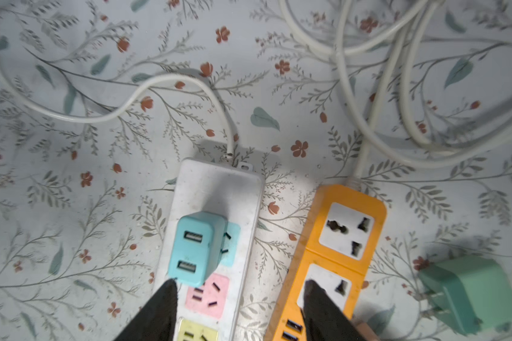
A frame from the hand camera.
Give the straight-line distance between the teal plug @ (471, 297) and the tool tip. Answer in inches. A rough figure will do. 7in
Is the gripper lined up with the white power strip to within 1.8in? yes
Along the approach direction, how far must the gripper still advance to reach the white power strip? Answer in inches. A rough figure will do. 4in
